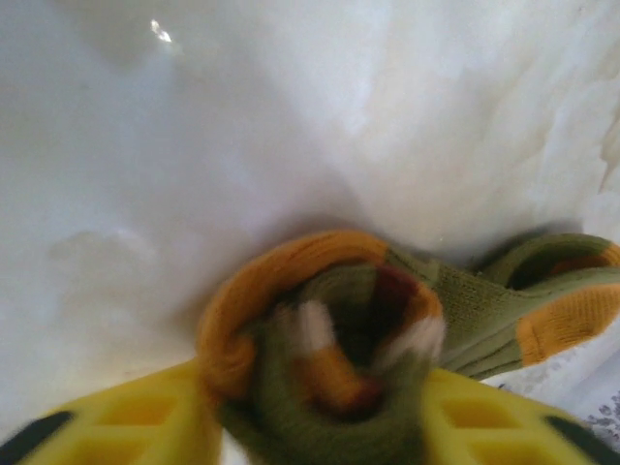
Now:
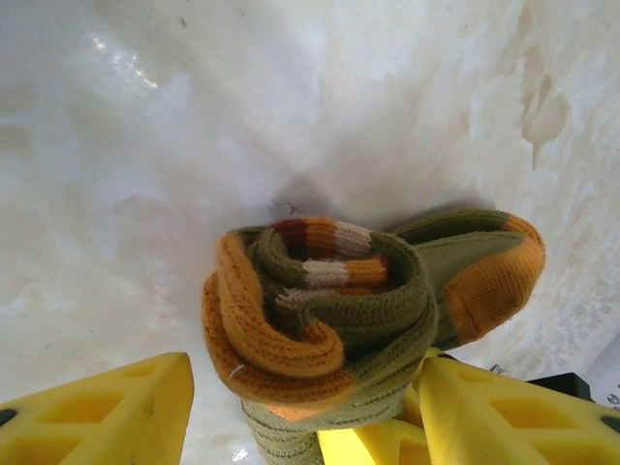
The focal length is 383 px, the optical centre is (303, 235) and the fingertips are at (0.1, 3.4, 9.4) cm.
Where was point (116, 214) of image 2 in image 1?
[54, 257]
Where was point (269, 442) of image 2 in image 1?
out of view
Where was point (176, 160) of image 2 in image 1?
[149, 184]
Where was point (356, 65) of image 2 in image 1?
[426, 54]
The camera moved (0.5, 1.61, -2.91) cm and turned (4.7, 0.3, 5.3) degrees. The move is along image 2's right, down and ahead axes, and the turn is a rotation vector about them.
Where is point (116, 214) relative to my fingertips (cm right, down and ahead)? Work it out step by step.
Same point in image 1: (54, 257)
Lens distortion: small
Corrected for the turn = (54, 257) rotated by (-4.7, -0.3, -5.3) degrees = (53, 312)
Disparity in y = 312 - 214 = 98 px
Pixels from centre = 312 - 235 = 77 px
Depth = (focal length * move down - pixels from centre * move ahead) / disparity = (383 * 1.61 - 77 * (-2.91)) / 98 = (616.63 - (-224.07)) / 98 = 840.7 / 98 = 8.6 cm
Right of the camera = (x - centre x) * depth / focal length = (116 - 303) * 8.6 / 383 = -4.2 cm
Down from the camera = (y - centre y) * depth / focal length = (214 - 235) * 8.6 / 383 = -0.5 cm
Offset = (right, down, depth) - fingertips = (-4.2, -0.5, 8.6) - (0.1, 3.4, 9.4) = (-4.3, -3.9, -0.8) cm
Between the fingers? no
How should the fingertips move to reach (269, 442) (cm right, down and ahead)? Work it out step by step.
Same point in image 1: out of view, so can't triangulate
Depth: about 12.7 cm
Right of the camera = (x - centre x) * depth / focal length = (269 - 303) * 12.7 / 383 = -1.1 cm
Down from the camera = (y - centre y) * depth / focal length = (442 - 235) * 12.7 / 383 = 6.9 cm
Offset = (right, down, depth) - fingertips = (-1.1, 6.9, 12.7) - (0.1, 3.4, 9.4) = (-1.2, 3.5, 3.3) cm
Between the fingers? no
